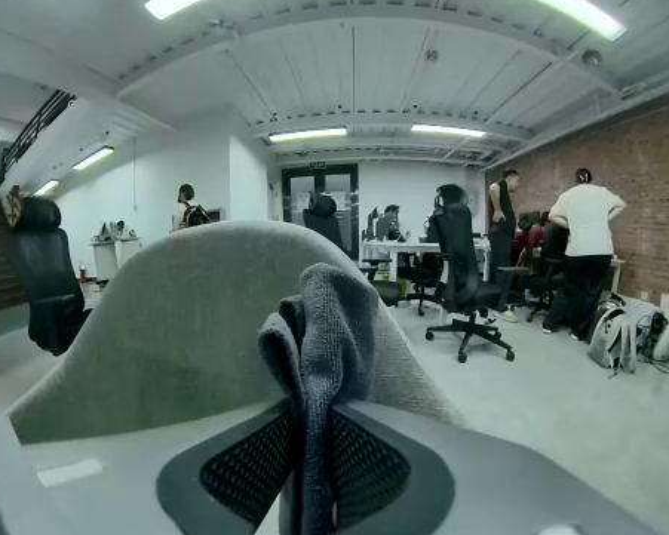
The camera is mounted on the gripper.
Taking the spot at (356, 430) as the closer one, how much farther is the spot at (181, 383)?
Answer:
0.108 metres
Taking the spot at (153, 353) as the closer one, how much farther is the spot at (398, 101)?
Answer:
2.742 metres
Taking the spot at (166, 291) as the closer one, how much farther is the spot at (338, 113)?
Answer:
3.081 metres
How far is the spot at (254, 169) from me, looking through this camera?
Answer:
3.602 metres
